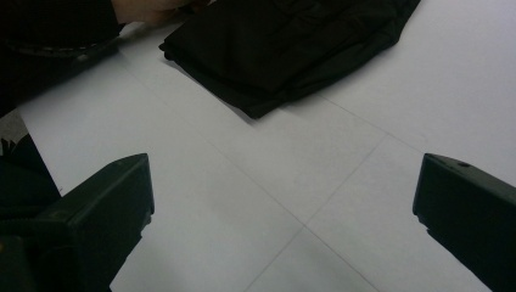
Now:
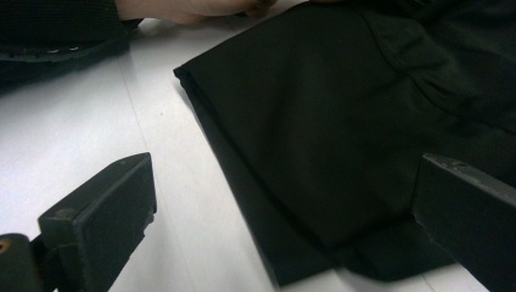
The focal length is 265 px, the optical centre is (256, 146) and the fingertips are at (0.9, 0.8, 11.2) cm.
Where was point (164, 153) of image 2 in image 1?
[167, 92]
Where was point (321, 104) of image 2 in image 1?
[251, 39]
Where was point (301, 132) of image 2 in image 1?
[244, 53]
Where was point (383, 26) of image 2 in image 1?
out of view
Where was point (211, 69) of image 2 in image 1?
[183, 37]
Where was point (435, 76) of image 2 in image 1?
[309, 12]
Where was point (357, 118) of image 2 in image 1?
[272, 40]
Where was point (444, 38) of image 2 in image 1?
out of view
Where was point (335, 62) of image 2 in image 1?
[254, 20]
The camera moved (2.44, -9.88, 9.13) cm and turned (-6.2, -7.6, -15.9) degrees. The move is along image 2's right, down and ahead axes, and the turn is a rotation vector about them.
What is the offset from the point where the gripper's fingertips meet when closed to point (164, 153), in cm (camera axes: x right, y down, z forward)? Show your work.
In image 1: (167, 92)
Lens distortion: small
With the camera's turn undone = (167, 92) rotated by (6.2, 7.6, 15.9) degrees = (224, 46)
Shift in y = 46 - 153 = -107 px
Pixels from centre = 46 - 146 = -100 px
Depth = (focal length * move down - pixels from centre * move ahead) / shift = (265 * (-9.88) - (-100) * 9.13) / (-107) = (-2618.2 - (-913)) / (-107) = -1705.2 / (-107) = 15.9 cm
Right of the camera = (x - centre x) * depth / focal length = (164 - 256) * 15.9 / 265 = -5.5 cm
Down from the camera = (y - centre y) * depth / focal length = (153 - 146) * 15.9 / 265 = 0.4 cm
Offset = (right, down, depth) - fingertips = (-5.5, 0.4, 15.9) - (0.9, 0.8, 11.2) = (-6.4, -0.4, 4.7) cm
Between the fingers? no
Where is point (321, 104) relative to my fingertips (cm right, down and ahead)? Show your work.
In image 1: (251, 39)
Lens distortion: small
With the camera's turn undone = (251, 39) rotated by (6.2, 7.6, 15.9) degrees = (322, 10)
Shift in y = 10 - 104 = -94 px
Pixels from centre = 10 - 146 = -136 px
Depth = (focal length * move down - pixels from centre * move ahead) / shift = (265 * (-9.88) - (-136) * 9.13) / (-94) = (-2618.2 - (-1241.68)) / (-94) = -1376.52 / (-94) = 14.6 cm
Right of the camera = (x - centre x) * depth / focal length = (321 - 256) * 14.6 / 265 = 3.6 cm
Down from the camera = (y - centre y) * depth / focal length = (104 - 146) * 14.6 / 265 = -2.3 cm
Offset = (right, down, depth) - fingertips = (3.6, -2.3, 14.6) - (0.9, 0.8, 11.2) = (2.7, -3.1, 3.4) cm
Between the fingers? no
